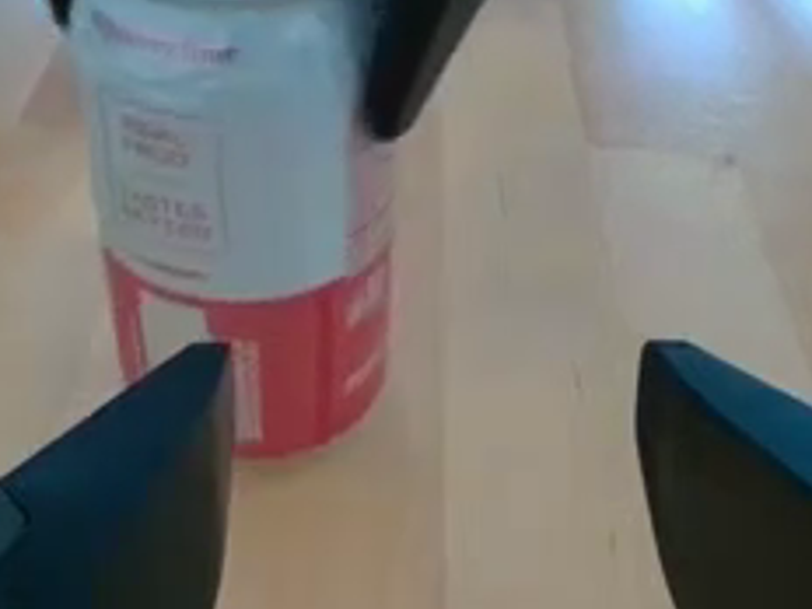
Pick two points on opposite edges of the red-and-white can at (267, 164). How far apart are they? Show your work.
Real size ≈ 5.6 cm
Endpoints: (92, 174), (389, 158)
Apparent size = √((389 − 92)² + (174 − 158)²) = 297 px
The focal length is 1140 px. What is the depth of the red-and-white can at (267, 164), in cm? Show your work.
Depth = focal length × real size / apparent size = 1140 × 5.6 / 297 = 21.5 cm
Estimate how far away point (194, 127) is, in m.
0.196
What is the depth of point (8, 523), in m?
0.069
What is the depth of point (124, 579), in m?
0.069
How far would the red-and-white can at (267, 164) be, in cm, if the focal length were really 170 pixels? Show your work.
Depth = focal length × real size / apparent size = 170 × 5.6 / 297 = 3.2 cm
